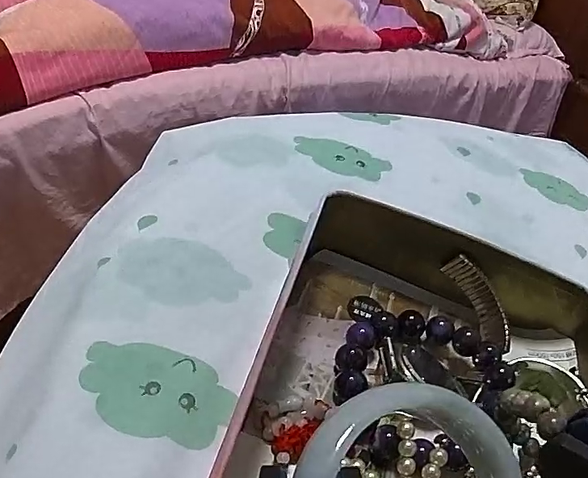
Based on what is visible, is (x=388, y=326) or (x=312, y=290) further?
(x=312, y=290)

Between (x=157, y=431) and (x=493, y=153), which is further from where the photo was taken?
(x=493, y=153)

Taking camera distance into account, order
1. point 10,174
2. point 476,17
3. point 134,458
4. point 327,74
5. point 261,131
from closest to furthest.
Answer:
point 134,458 < point 261,131 < point 10,174 < point 327,74 < point 476,17

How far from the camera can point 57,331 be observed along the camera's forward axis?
200 mm

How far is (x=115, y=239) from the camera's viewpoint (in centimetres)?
24.7

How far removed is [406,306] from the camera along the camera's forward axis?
0.24 m

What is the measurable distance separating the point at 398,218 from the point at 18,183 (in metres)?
0.61

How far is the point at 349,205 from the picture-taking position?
23.5 centimetres

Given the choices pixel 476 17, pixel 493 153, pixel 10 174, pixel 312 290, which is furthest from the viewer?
pixel 476 17

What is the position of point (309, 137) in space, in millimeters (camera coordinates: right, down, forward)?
(11, -73, 349)

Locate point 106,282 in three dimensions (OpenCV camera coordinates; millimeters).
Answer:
(-87, 17, 219)

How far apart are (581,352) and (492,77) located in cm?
120.3

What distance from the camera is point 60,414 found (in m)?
0.16

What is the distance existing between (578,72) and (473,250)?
1679mm

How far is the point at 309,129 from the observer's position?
1.175ft

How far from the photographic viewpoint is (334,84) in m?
0.94

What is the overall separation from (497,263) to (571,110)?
61.70 inches

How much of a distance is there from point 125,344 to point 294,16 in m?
0.88

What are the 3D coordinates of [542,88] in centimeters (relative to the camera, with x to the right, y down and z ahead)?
(75.7, -51.1, 137.9)

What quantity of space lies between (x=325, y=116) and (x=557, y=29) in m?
1.62

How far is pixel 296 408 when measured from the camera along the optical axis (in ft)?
0.60

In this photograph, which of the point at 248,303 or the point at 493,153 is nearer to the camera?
the point at 248,303

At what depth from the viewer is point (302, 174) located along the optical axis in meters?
0.31
